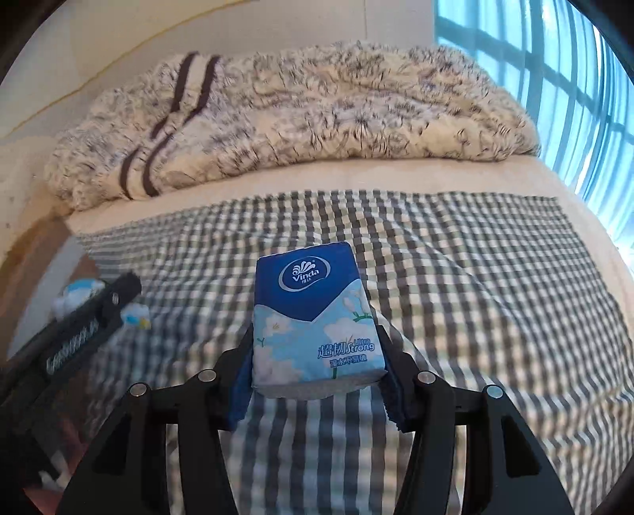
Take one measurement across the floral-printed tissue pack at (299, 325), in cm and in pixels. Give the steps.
True size ≈ 4.9 cm
Edge pixels: (254, 335), (370, 310)
Size in pixels = √((370 − 254)² + (335 − 310)²) = 119 px
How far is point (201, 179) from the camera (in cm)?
40.1
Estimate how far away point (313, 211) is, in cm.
28.9
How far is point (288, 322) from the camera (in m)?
0.097
